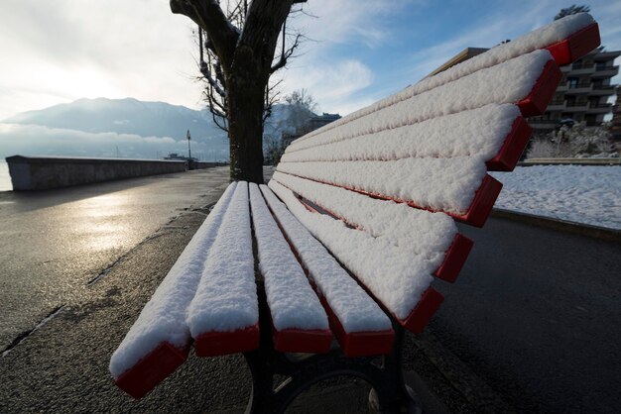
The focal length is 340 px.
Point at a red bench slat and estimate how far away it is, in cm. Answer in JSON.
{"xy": [471, 213], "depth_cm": 96.4}
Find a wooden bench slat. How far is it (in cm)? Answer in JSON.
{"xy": [505, 51], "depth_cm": 106.3}
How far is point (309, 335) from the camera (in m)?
0.954
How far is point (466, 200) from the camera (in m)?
0.975
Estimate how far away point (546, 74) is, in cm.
95.5
